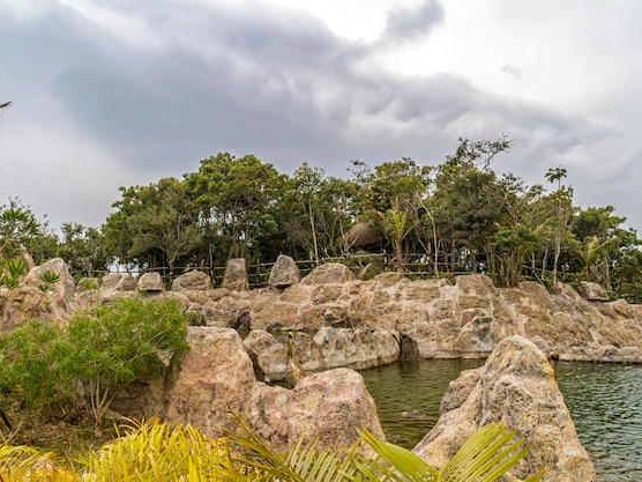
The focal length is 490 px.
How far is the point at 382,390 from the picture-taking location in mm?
13672

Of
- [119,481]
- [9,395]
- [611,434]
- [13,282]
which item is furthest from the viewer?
[611,434]

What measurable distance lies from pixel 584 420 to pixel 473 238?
638 inches

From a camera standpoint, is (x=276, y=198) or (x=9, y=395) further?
(x=276, y=198)

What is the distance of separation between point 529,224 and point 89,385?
21.2 m

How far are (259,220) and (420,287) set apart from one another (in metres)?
12.0

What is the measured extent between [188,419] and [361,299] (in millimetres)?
15819

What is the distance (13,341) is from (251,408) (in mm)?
3494

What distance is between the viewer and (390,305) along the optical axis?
22542 millimetres

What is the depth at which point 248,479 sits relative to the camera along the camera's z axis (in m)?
1.75

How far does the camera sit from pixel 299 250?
118 feet

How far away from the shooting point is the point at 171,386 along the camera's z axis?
28.0 ft

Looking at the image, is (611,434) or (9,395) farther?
(611,434)

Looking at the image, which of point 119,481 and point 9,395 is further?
point 9,395

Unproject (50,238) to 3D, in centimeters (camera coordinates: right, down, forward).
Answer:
(-1906, -16, 3435)

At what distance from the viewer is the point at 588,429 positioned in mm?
9565

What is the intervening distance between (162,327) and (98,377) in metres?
1.22

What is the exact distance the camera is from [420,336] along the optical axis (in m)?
21.0

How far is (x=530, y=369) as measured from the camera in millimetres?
4806

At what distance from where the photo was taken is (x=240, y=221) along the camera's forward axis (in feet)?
102

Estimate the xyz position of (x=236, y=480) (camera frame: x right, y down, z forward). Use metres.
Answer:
(-0.29, 0.83, 1.70)

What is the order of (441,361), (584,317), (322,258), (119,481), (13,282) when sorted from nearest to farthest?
(119,481)
(13,282)
(441,361)
(584,317)
(322,258)

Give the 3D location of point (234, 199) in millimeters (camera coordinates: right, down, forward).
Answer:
(-5381, -2596, 30736)
